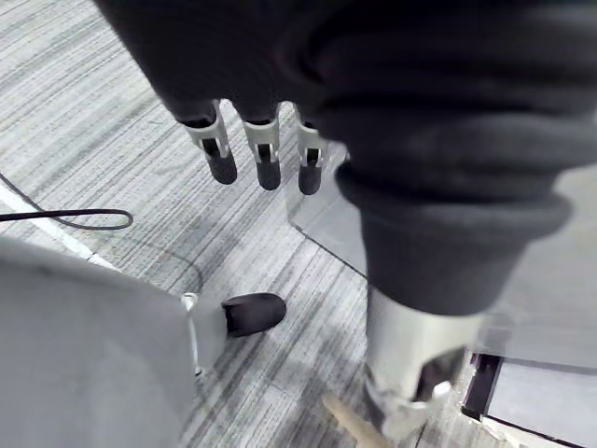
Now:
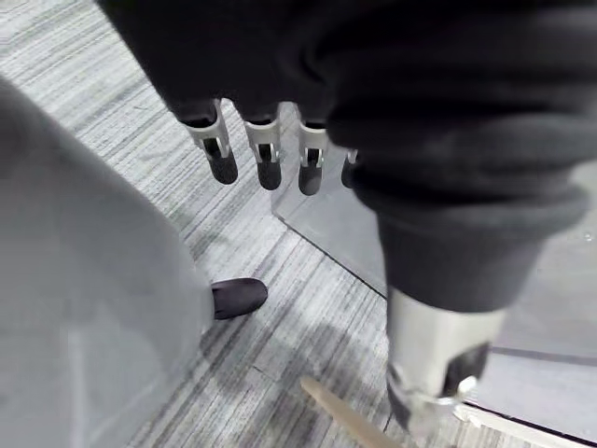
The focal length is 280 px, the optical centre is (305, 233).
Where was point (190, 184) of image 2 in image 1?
[206, 196]
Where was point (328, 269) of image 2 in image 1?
[348, 279]
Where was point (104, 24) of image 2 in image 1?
[119, 42]
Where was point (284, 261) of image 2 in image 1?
[302, 272]
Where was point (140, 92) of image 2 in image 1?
[155, 107]
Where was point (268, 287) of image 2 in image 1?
[286, 301]
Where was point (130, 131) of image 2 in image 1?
[145, 145]
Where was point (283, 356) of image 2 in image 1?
[303, 372]
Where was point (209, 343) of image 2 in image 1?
[227, 360]
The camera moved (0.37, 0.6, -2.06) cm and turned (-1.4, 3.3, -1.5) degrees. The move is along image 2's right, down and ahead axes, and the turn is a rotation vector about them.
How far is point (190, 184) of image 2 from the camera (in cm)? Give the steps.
Match in image 1: (206, 196)
Lens distortion: small
With the camera's turn undone = (206, 196) rotated by (1.4, -3.3, 1.5) degrees = (188, 185)
Shift in x = 188 - 190 = -2 px, too small to triangulate
Estimated depth ≈ 54.2 cm
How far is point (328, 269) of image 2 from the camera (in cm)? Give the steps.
Match in image 1: (348, 279)
Lens distortion: small
With the camera's turn undone = (348, 279) rotated by (1.4, -3.3, 1.5) degrees = (330, 273)
Shift in y = 273 - 269 = 4 px, too small to triangulate
Estimated depth ≈ 60.2 cm
